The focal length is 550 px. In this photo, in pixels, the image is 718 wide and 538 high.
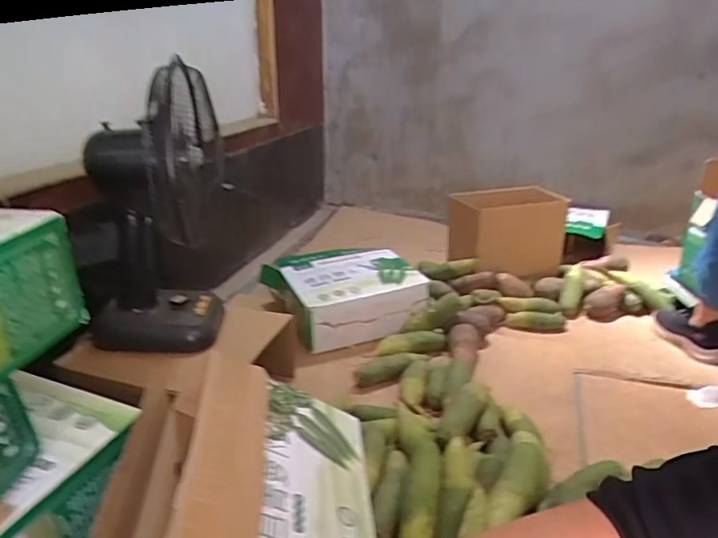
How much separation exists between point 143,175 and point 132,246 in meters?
0.249

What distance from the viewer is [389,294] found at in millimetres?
1483

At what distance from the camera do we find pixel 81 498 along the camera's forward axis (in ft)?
2.160

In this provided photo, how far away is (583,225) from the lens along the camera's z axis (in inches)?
81.31

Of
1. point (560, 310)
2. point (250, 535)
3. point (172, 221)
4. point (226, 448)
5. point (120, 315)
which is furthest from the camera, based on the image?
point (560, 310)

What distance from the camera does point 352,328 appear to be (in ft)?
4.792

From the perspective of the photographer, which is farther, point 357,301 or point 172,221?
point 357,301

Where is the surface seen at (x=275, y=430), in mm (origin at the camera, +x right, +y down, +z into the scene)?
(-117, 225, 761)

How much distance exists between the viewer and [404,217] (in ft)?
8.718

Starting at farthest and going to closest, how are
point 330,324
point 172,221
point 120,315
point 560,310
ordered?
1. point 560,310
2. point 330,324
3. point 120,315
4. point 172,221

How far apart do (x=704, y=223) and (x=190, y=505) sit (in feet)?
4.933

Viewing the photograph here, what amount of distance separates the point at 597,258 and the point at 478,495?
4.631ft

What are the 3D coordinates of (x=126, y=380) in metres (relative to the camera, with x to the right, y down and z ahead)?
(-0.432, 0.207, 1.018)

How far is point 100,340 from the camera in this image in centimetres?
111.1

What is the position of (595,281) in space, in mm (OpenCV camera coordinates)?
(782, 41, 1812)

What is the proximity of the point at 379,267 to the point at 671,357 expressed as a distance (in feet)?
2.641

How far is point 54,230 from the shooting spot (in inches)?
24.81

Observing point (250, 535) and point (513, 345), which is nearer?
point (250, 535)

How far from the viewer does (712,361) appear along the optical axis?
4.521ft

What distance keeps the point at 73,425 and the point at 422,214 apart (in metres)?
2.092

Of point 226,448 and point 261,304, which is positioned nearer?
point 226,448

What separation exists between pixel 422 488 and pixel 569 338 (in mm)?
889

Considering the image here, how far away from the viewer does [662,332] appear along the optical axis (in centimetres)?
152.0
